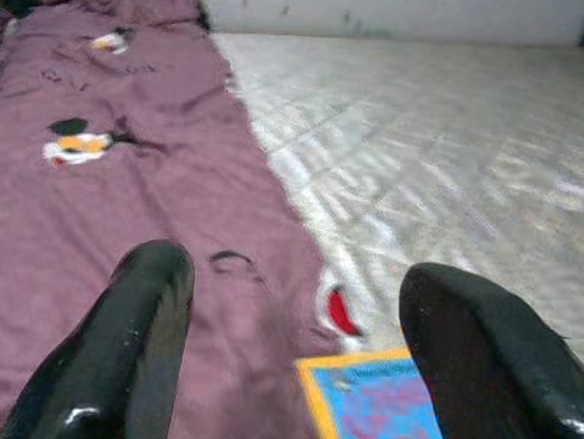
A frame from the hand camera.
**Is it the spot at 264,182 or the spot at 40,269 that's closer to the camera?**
the spot at 40,269

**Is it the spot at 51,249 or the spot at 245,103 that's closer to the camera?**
the spot at 51,249

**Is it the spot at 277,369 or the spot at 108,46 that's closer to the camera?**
the spot at 277,369

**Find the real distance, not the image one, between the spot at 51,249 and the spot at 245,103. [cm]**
approximately 53.1cm

